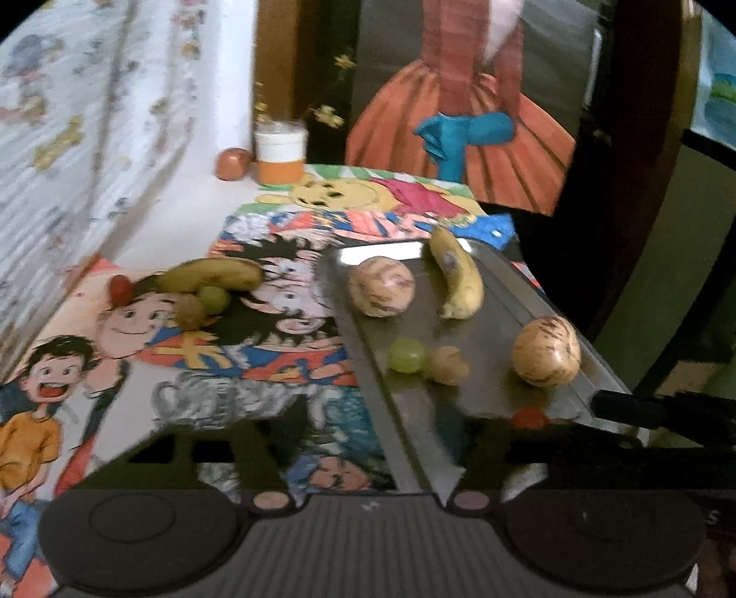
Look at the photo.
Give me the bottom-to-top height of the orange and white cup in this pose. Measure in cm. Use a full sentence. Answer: As it sits, the orange and white cup is 10.1 cm tall.
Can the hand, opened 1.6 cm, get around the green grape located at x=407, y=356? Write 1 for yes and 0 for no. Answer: 0
